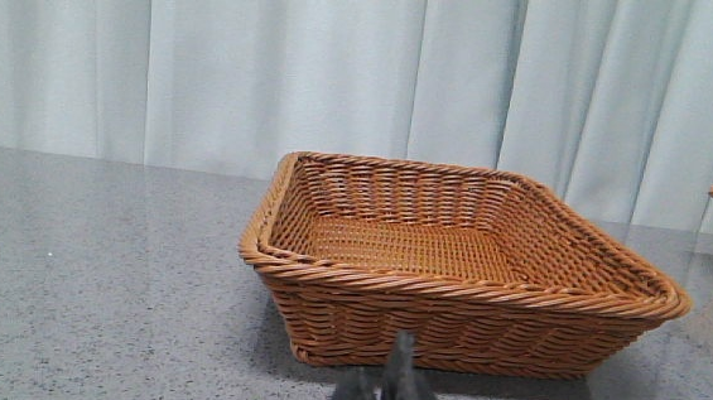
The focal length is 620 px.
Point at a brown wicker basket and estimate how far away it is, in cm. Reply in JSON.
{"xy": [470, 259], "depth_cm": 53.1}
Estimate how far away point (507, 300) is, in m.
0.300
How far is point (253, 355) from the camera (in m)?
0.344
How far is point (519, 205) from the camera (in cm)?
58.0
